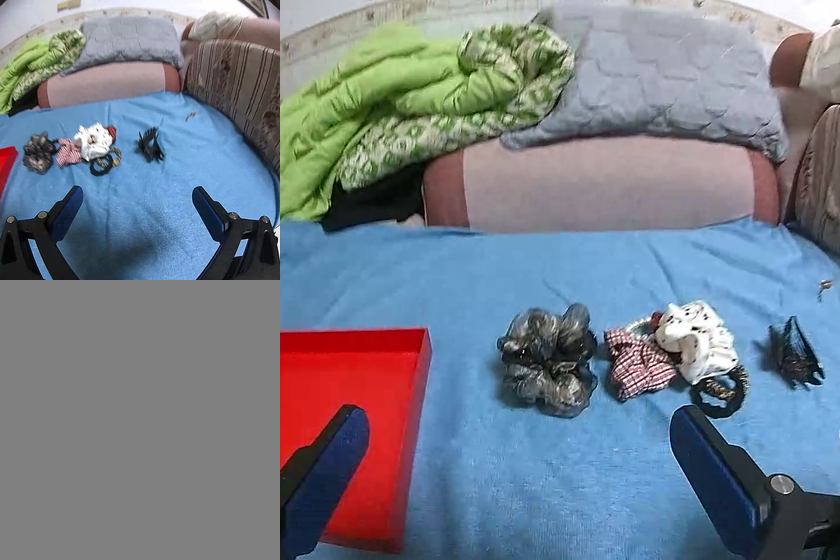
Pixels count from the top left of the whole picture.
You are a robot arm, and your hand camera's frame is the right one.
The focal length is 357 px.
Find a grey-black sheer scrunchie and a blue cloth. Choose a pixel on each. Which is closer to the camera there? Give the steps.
Grey-black sheer scrunchie: pixel (546, 365), depth ≈ 32.5 cm
Blue cloth: pixel (552, 495), depth ≈ 24.4 cm
Comparison: 24.4 < 32.5
Answer: blue cloth
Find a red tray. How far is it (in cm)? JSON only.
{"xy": [310, 427], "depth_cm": 28.9}
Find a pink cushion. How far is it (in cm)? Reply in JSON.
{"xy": [610, 185], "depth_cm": 64.7}
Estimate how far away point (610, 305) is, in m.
0.451
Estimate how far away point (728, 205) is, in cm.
64.6
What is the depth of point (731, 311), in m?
0.419
